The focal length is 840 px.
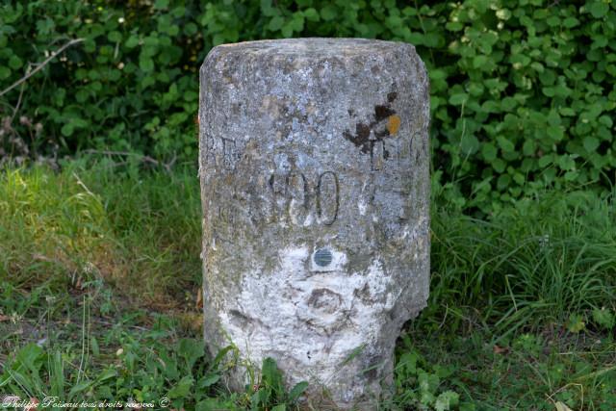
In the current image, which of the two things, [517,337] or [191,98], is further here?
[191,98]

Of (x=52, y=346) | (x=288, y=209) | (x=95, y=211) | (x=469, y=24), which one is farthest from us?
(x=469, y=24)

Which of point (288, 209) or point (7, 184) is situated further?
point (7, 184)

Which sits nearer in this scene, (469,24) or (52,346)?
(52,346)

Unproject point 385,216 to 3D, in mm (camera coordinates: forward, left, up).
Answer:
(2631, -243, -33)

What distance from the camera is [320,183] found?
255cm

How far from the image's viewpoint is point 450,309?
327 cm

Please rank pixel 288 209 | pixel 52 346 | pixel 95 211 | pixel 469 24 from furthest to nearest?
1. pixel 469 24
2. pixel 95 211
3. pixel 52 346
4. pixel 288 209

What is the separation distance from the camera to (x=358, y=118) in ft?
8.34

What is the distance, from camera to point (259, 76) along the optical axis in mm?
2547

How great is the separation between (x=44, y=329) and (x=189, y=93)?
6.23 feet

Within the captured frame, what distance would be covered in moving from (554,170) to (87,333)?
244 cm

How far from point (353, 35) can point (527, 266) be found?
1.70m

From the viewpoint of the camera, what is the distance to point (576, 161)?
4469 millimetres

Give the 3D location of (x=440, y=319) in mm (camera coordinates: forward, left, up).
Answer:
(3377, -533, -457)

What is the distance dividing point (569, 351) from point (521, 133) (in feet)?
5.06

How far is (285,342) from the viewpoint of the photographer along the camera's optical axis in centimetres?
268

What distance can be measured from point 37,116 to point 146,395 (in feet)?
9.35

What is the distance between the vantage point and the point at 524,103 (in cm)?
431

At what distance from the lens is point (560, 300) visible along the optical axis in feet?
10.8

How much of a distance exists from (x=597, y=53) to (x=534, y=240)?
143 centimetres

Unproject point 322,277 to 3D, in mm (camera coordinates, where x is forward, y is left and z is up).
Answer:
(2623, -47, -226)

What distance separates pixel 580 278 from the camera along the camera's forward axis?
10.9ft
